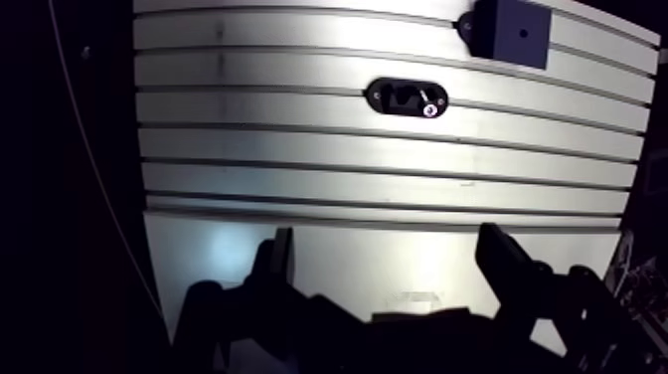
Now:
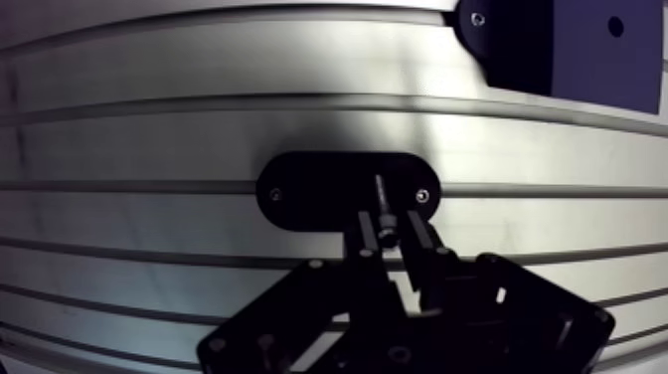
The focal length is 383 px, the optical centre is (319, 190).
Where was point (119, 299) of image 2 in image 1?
[272, 157]
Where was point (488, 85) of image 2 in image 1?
[471, 55]
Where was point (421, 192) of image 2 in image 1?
[440, 100]
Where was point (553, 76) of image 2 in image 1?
[493, 52]
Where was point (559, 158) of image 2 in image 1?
[505, 92]
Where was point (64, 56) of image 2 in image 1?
[263, 18]
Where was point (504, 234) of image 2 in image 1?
[478, 127]
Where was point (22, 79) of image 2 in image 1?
[228, 26]
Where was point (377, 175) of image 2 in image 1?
[421, 90]
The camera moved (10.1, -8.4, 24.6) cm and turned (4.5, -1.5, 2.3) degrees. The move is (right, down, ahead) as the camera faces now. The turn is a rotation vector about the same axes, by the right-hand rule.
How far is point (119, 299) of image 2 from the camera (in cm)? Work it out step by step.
In image 1: (272, 157)
Lens distortion: too large to triangulate
Depth by eye: about 25.0 cm
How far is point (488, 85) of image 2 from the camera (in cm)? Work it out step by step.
In image 1: (471, 55)
Lens distortion: too large to triangulate
Depth by eye: about 19.5 cm
